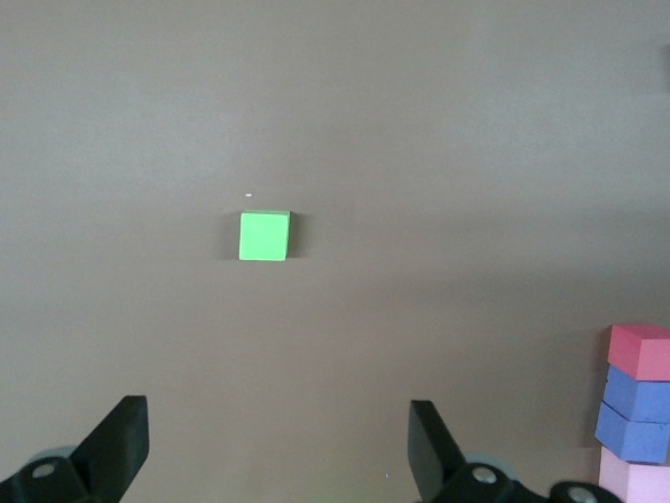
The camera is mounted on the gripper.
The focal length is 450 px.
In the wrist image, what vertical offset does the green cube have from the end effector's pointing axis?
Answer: Up by 6.1 cm.
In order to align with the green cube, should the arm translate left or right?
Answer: Left.
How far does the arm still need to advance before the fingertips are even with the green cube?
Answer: Approx. 41.0 cm.
